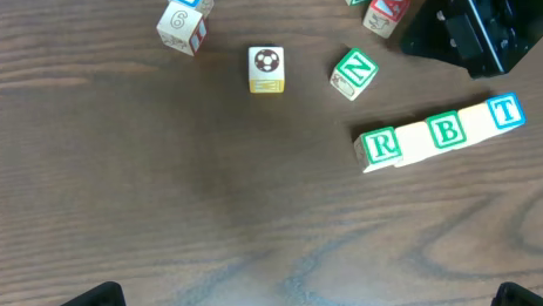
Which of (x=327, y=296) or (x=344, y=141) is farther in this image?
(x=344, y=141)

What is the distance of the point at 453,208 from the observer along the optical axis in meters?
0.33

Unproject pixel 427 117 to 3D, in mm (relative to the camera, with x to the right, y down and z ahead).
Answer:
(135, -30, 321)

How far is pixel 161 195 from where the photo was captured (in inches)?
13.11

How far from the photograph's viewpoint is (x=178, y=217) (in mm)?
329

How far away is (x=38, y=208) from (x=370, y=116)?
0.30 metres

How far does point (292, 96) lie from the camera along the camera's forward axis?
1.166 ft

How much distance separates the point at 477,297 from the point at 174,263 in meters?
0.26

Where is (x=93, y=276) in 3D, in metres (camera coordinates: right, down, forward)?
(-0.144, 0.100, 0.317)

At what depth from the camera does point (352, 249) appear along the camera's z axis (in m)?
0.32

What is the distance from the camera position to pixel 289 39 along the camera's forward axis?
0.37m

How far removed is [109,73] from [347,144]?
0.735 ft

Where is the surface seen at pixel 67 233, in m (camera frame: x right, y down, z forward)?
(-0.167, 0.067, 0.325)

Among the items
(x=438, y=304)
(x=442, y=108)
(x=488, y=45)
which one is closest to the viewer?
(x=488, y=45)

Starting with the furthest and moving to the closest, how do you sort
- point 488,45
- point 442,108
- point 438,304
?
point 442,108 > point 438,304 > point 488,45

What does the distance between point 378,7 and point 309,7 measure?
2.73 inches

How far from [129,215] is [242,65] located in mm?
166

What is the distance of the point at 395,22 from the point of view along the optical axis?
0.35m

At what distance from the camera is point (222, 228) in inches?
12.87

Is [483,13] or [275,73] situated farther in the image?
[275,73]

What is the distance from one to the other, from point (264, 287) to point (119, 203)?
0.14 meters

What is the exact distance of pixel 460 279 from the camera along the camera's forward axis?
0.32m
